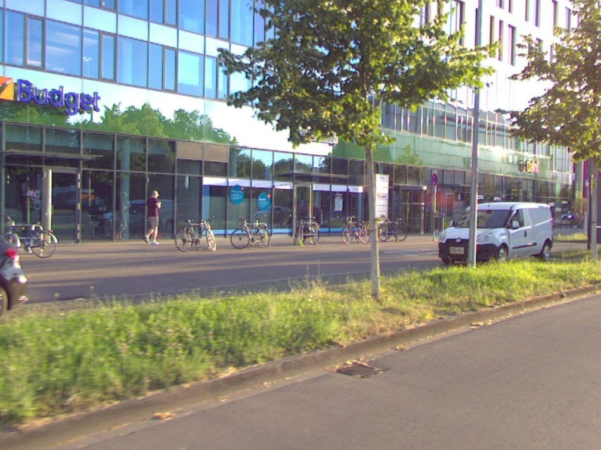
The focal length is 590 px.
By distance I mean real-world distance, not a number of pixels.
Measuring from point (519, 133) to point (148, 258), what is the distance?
1068 cm

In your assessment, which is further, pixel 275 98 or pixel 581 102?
pixel 581 102

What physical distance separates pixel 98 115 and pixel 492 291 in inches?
573

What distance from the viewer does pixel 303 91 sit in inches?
349

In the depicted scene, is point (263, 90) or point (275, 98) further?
point (263, 90)

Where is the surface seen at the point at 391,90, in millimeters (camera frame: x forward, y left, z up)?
(8722, -1268, 1859)

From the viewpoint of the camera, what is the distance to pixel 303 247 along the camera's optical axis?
2144cm

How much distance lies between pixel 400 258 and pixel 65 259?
10.1 meters

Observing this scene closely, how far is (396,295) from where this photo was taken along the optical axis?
392 inches

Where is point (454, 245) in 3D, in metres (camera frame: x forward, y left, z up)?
(17.40, -4.22, -0.55)

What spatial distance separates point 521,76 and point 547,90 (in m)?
0.87

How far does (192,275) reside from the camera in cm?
1313

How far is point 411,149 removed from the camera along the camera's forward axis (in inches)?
1358

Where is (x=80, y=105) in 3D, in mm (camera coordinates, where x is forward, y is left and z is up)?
(19168, 7439, 3909)

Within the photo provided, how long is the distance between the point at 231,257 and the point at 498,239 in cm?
748

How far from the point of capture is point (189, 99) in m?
22.8

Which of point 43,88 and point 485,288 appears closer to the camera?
point 485,288

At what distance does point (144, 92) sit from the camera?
69.6ft

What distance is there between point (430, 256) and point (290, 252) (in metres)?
4.61

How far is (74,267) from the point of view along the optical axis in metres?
13.3

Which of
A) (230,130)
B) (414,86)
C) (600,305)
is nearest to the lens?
(414,86)

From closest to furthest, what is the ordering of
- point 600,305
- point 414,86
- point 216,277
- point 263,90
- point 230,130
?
point 414,86 < point 263,90 < point 600,305 < point 216,277 < point 230,130

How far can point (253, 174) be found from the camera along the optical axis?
83.8 ft
